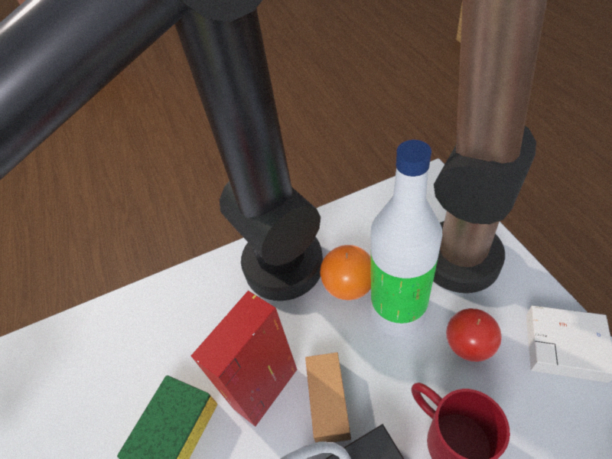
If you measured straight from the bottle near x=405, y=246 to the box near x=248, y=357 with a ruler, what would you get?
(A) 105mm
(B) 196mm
(B) 196mm
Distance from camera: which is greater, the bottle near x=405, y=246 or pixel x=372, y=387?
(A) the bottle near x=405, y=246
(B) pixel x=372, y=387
(B) pixel x=372, y=387
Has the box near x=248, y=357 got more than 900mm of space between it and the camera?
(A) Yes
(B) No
(B) No
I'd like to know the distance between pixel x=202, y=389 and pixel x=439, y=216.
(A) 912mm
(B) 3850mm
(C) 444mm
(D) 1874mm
(C) 444mm
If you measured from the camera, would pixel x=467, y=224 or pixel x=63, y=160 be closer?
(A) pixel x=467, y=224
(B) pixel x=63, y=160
(A) pixel x=467, y=224
